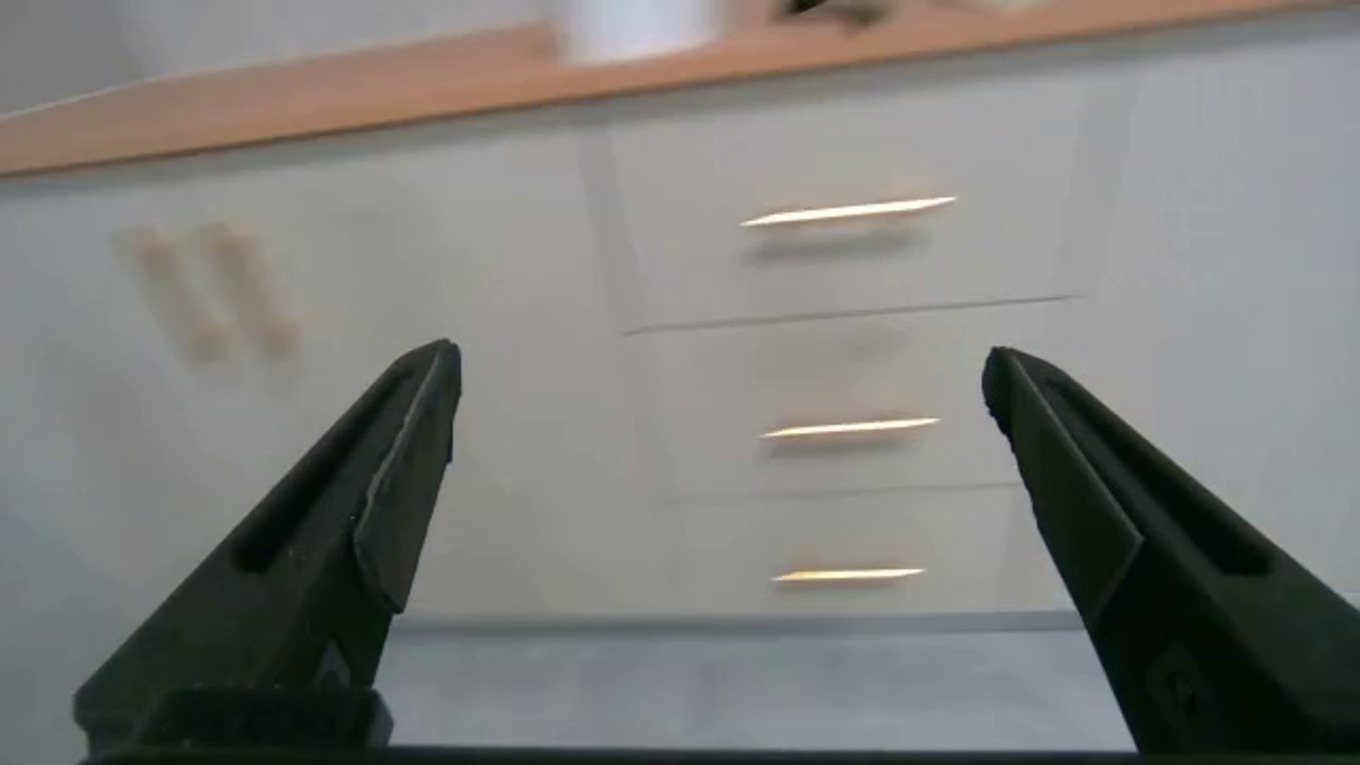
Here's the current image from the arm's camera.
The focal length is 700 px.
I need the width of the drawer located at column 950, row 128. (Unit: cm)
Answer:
I'd say 21.2 centimetres.
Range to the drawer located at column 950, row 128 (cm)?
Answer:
I'd say 55.7 centimetres.
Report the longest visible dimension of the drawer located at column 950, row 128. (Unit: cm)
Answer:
close to 37.7 centimetres
